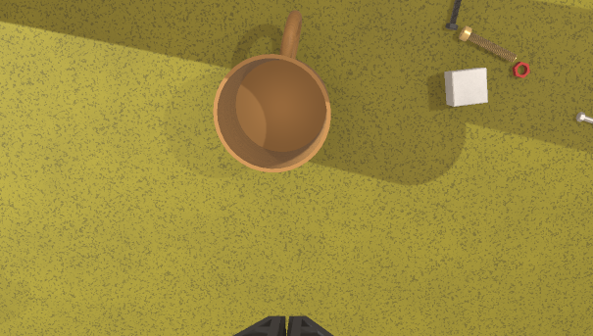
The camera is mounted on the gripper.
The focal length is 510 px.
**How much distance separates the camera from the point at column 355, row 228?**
50.1 centimetres

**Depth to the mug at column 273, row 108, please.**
47.9 centimetres

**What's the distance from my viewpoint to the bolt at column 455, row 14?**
45.1 centimetres

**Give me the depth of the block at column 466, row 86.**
44.0 centimetres

